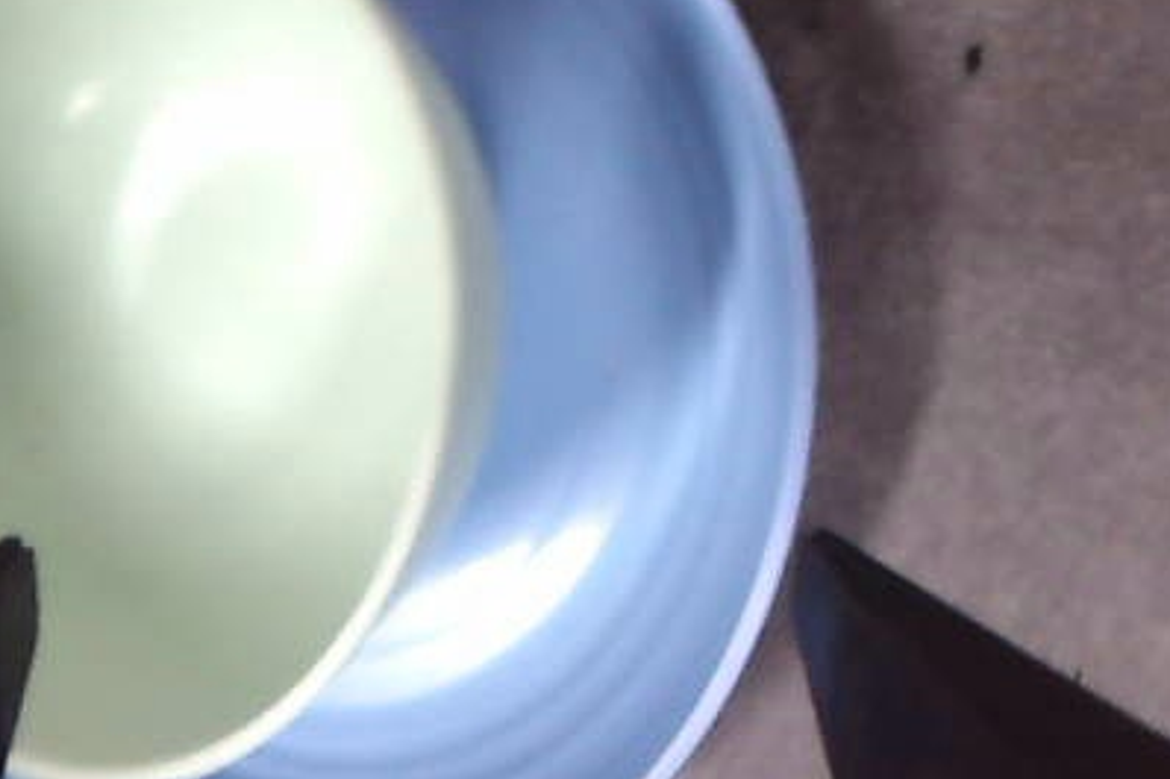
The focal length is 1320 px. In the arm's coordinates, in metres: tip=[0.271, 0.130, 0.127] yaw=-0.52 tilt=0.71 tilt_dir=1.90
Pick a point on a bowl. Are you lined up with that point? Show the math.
Bowl: at (124, 236)
Where the gripper would land, going straight down: (718, 505)
Error right in the picture ≈ -0.119 m
Error up in the picture ≈ 0.043 m
Picture right, in the arm's axes = (cos(yaw), sin(yaw)) = (cos(-0.52), sin(-0.52)) = (0.868, -0.497)
Picture up, in the arm's axes = (-sin(yaw), cos(yaw)) = (0.497, 0.868)
Move = error right · picture right + error up · picture up = -0.119 · (0.868, -0.497) + 0.043 · (0.497, 0.868) = (-0.082, 0.096) m
Target = tip + move = (0.271, 0.130) + (-0.082, 0.096) = (0.189, 0.226) m
Distance to move = √((-0.082)² + 0.096²) = 0.126 m
Lined up (within 0.02 m)? 0.126 ≥ 0.02, so no
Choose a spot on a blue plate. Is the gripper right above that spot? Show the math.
Blue plate: at (560, 654)
Where the gripper would land, going straight down: (718, 505)
Error right in the picture ≈ -0.029 m
Error up in the picture ≈ -0.027 m
Picture right, in the arm's axes = (cos(yaw), sin(yaw)) = (cos(-0.52), sin(-0.52)) = (0.868, -0.497)
Picture up, in the arm's axes = (-sin(yaw), cos(yaw)) = (0.497, 0.868)
Move = error right · picture right + error up · picture up = -0.029 · (0.868, -0.497) + (-0.027) · (0.497, 0.868) = (-0.039, -0.009) m
Target = tip + move = (0.271, 0.130) + (-0.039, -0.009) = (0.232, 0.121) m
Distance to move = √((-0.039)² + (-0.009)²) = 0.040 m
Lined up (within 0.02 m)? 0.040 ≥ 0.02, so no
